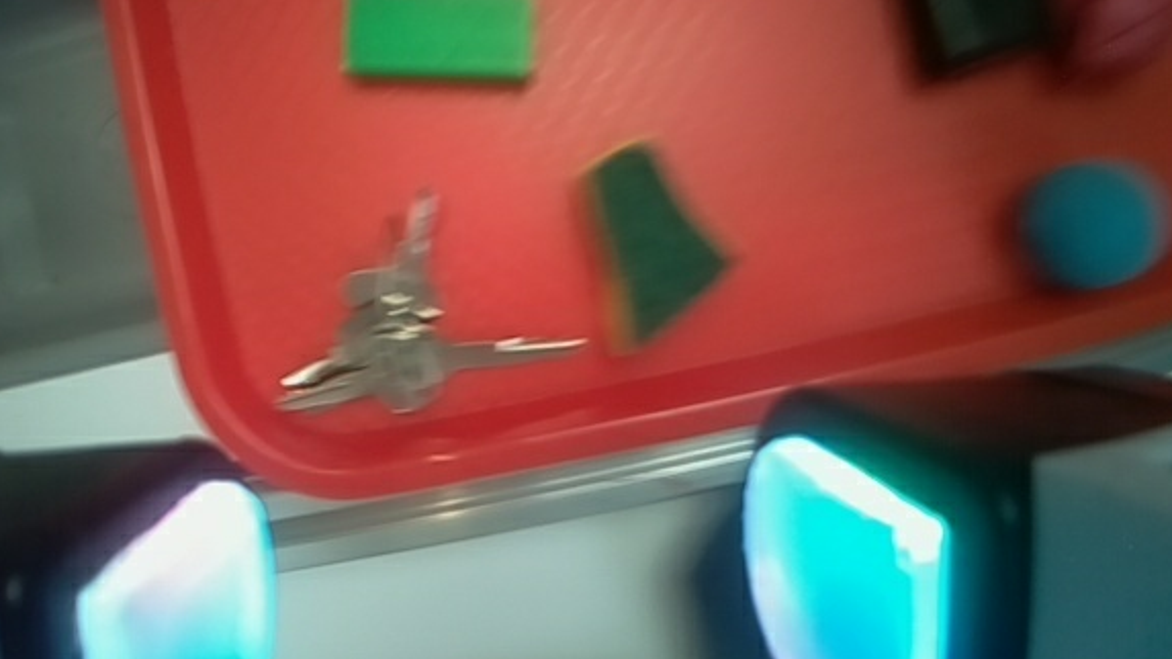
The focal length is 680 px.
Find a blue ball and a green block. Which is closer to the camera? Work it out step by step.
Blue ball: at (1093, 220), depth ≈ 20.7 cm
Green block: at (408, 29), depth ≈ 23.6 cm
Depths: 20.7 < 23.6
Answer: blue ball
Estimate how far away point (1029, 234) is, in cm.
22.3
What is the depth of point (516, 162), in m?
0.24
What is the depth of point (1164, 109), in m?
0.22
